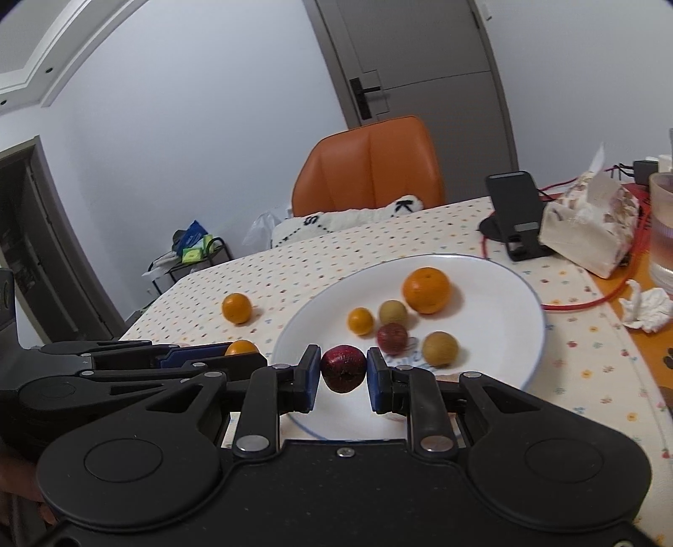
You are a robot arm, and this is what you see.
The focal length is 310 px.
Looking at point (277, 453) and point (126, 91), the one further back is point (126, 91).
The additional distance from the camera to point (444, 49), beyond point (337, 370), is 1.14 m.
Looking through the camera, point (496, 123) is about 1.42 m away.
